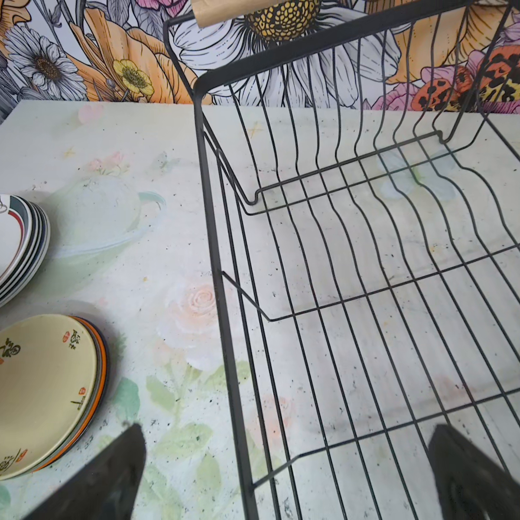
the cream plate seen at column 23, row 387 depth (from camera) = 32.0 cm
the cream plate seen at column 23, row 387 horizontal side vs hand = left
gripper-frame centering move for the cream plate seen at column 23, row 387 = left 28.8 cm, down 15.8 cm
